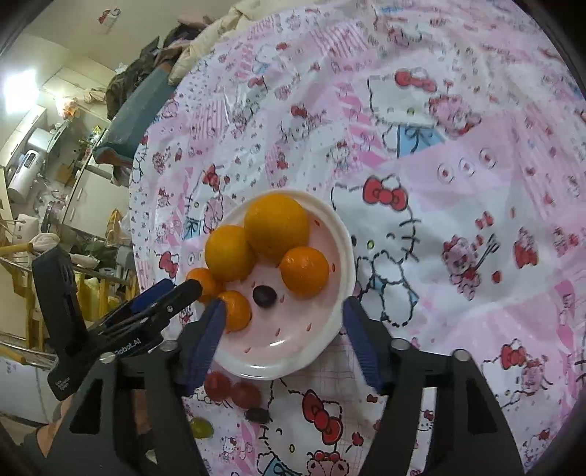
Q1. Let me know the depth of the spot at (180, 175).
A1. 40.4 cm

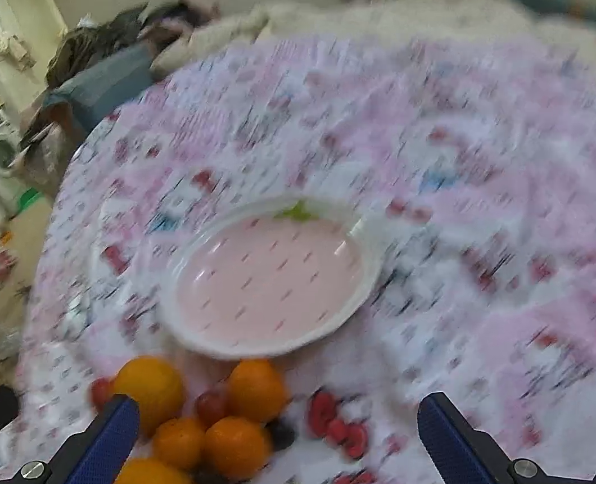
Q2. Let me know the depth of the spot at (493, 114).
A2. 42.2 cm

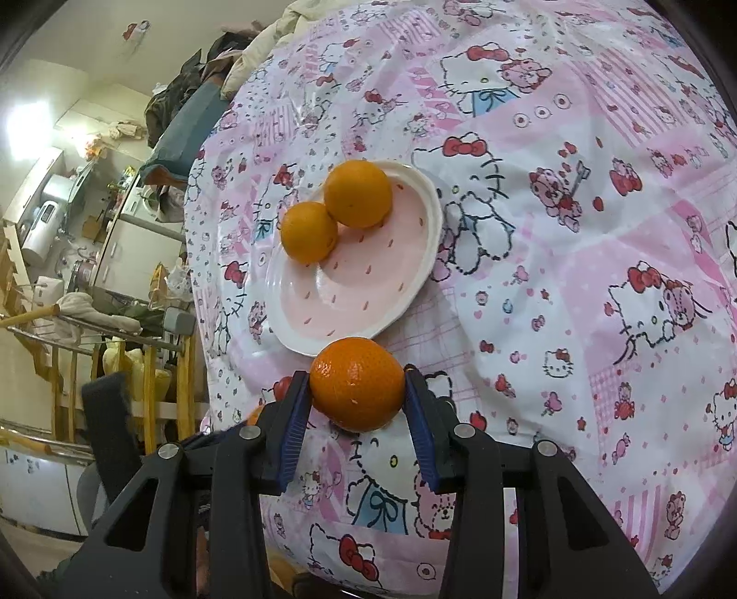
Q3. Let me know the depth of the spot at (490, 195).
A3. 18.4 cm

